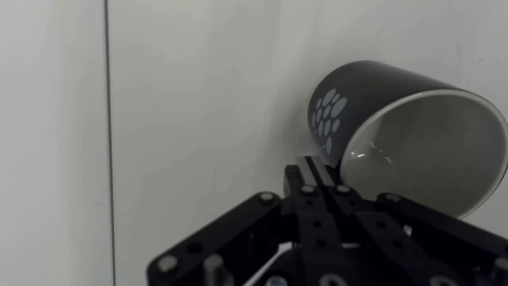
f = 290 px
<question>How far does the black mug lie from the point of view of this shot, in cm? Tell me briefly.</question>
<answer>Its depth is about 18.6 cm.</answer>
